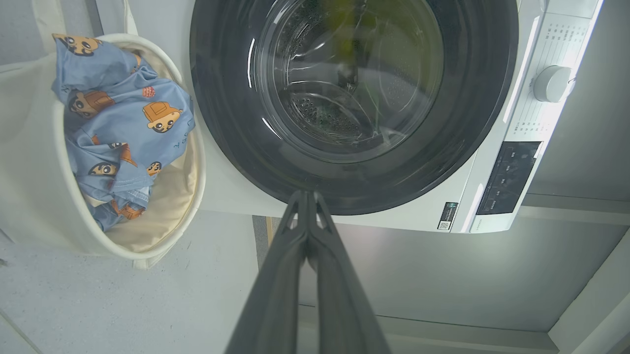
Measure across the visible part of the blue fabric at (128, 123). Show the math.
Actual span: about 20.7 cm
Endpoints: (109, 43), (147, 202)
Apparent span = sqrt((147 - 109)^2 + (202 - 43)^2) = 163 px
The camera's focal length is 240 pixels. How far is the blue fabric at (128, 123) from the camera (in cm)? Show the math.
Distance = focal length * actual span / apparent span = 240 * 20.7 / 163 = 30.5 cm
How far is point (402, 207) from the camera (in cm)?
48.6
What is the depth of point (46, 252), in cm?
39.6
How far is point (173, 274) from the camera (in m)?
0.765
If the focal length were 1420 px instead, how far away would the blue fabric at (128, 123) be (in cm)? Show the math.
Distance = focal length * actual span / apparent span = 1420 * 20.7 / 163 = 180.3 cm
